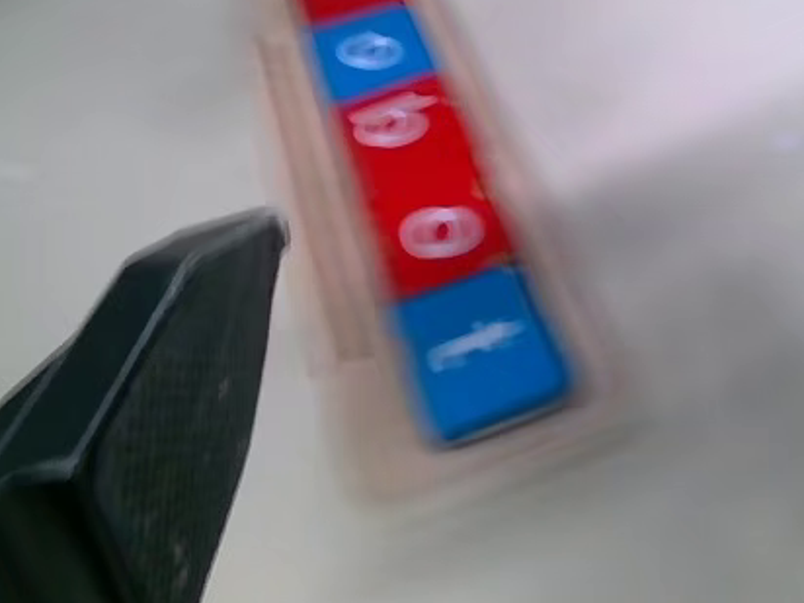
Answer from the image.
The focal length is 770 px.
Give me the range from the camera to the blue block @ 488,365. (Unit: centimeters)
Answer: 16.4 centimeters, roughly.
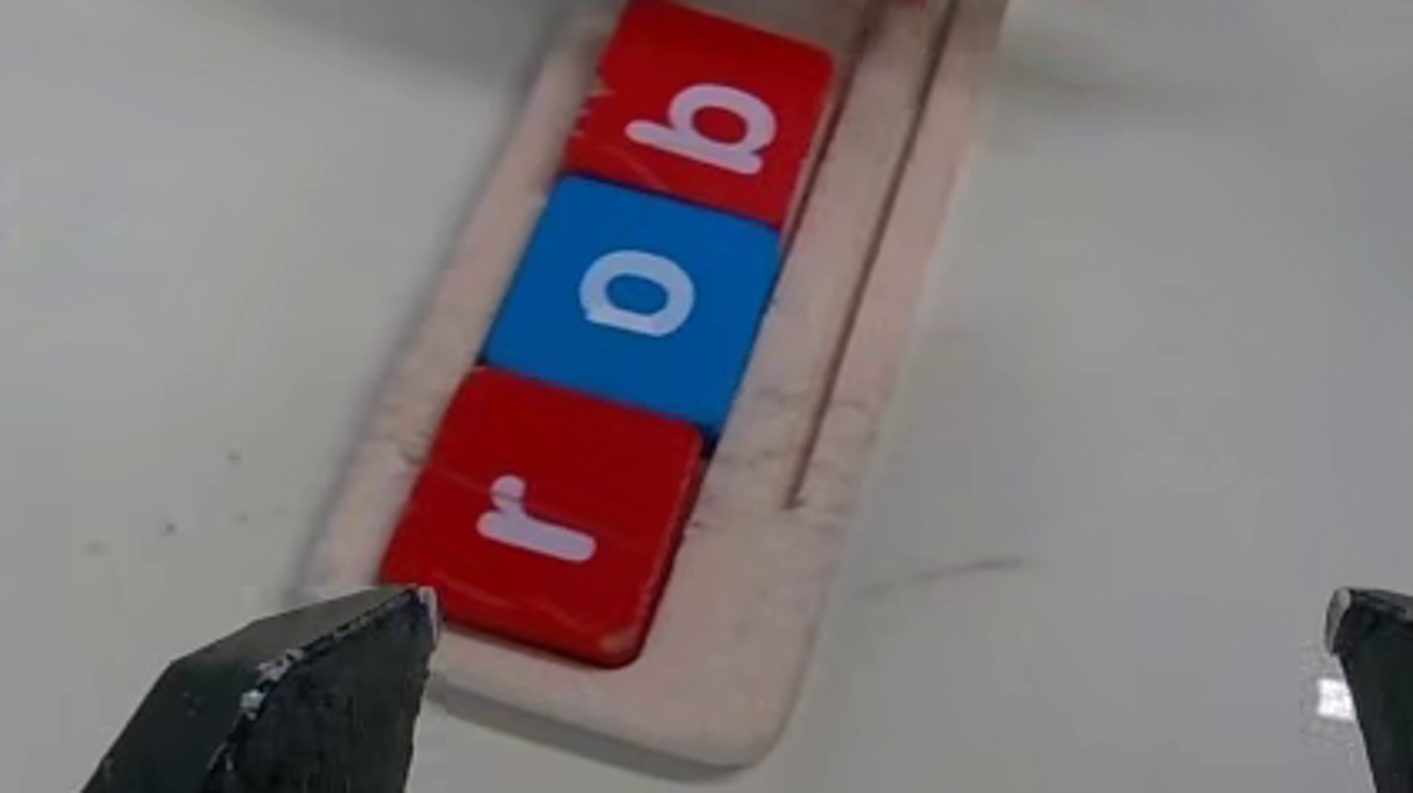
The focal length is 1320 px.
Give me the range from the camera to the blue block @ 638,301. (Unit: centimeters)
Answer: 16.5 centimeters, roughly.
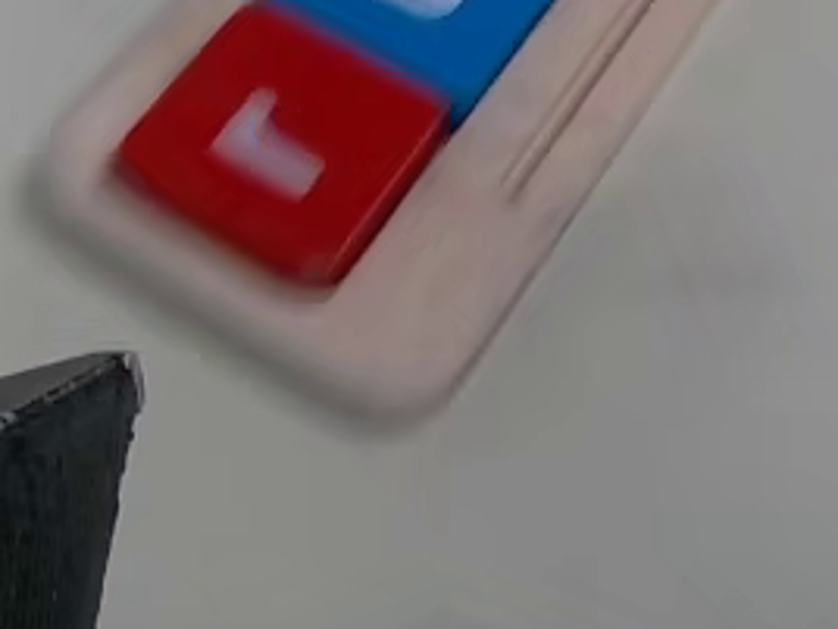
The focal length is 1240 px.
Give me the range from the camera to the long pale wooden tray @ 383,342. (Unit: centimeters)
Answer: 14.6 centimeters, roughly.
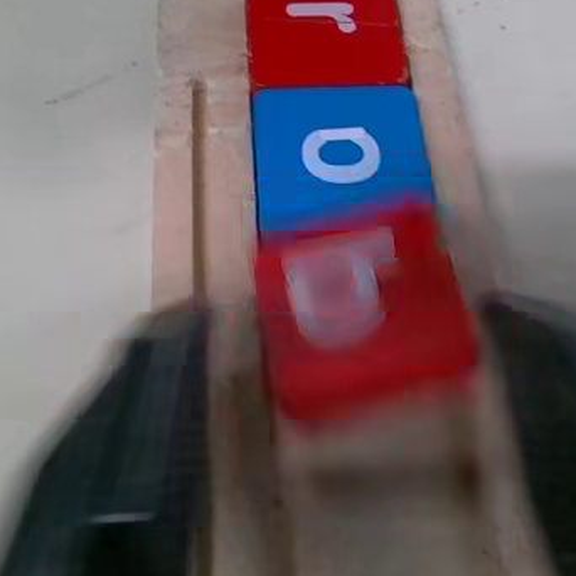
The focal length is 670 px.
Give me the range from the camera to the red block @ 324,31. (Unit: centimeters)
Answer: 13.7 centimeters, roughly.
